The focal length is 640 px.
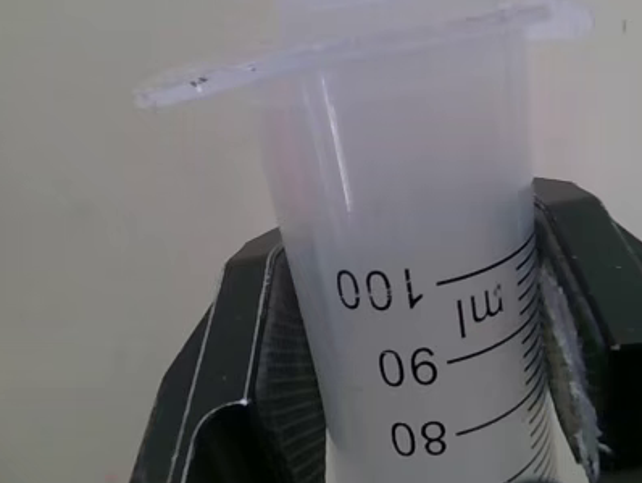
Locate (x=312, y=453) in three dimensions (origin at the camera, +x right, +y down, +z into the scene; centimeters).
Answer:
(-0.1, 2.5, 7.7)

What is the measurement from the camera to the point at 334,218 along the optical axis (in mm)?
74

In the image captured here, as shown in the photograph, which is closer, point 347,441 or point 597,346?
point 597,346

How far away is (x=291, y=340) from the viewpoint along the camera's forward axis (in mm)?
79

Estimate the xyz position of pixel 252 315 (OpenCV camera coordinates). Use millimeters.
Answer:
(-8, 8, 74)

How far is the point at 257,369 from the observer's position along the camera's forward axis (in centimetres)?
6.7

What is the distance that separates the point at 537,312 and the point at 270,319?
35mm

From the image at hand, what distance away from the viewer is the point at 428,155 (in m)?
0.069

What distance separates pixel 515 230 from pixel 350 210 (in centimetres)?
2.0

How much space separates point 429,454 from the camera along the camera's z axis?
0.267ft

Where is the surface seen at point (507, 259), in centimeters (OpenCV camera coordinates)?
(2.2, 0.2, 7.5)

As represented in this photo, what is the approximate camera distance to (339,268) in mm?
75

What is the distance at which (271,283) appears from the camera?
0.079m

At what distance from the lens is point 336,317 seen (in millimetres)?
78

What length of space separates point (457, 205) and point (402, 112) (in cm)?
1.2

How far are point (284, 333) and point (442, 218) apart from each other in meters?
0.023

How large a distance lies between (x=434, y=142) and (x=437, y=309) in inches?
0.76

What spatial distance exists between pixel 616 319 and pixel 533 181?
0.091 ft

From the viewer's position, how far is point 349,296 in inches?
2.99
